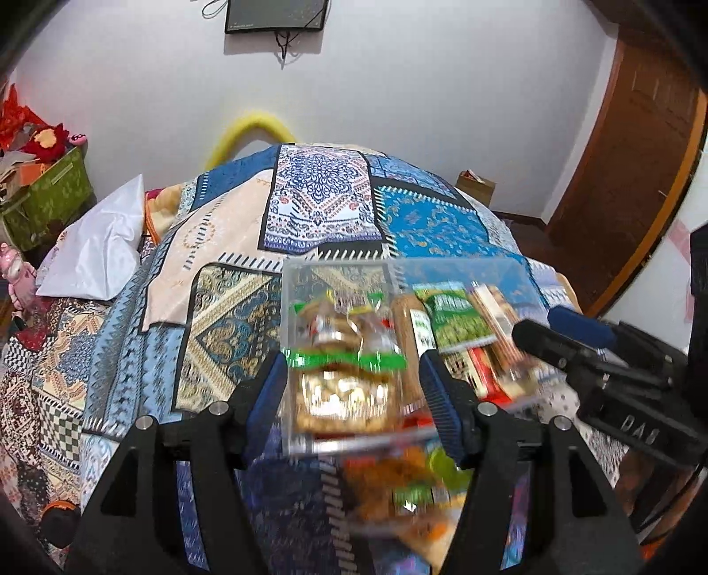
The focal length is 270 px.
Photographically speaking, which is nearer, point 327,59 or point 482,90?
point 327,59

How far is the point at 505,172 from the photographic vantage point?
4.811 ft

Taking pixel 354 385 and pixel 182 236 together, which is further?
pixel 182 236

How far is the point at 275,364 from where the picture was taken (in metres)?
0.10

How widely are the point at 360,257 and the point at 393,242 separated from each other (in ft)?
0.18

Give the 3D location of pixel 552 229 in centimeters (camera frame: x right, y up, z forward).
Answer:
(160.3, 46.0, 174.7)

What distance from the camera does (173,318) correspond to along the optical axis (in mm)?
253

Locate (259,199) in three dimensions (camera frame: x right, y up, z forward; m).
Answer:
(-0.143, 0.130, 0.378)

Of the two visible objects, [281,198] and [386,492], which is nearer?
[386,492]

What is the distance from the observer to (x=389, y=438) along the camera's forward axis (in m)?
0.15

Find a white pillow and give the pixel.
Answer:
[97,247]

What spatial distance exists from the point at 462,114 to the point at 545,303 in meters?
1.25

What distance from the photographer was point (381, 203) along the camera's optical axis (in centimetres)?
42.2

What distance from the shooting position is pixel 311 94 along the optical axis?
976 mm

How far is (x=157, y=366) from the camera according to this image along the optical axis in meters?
0.22

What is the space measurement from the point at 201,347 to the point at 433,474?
0.823ft

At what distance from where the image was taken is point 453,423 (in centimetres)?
7.2

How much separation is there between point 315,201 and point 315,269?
0.13 m
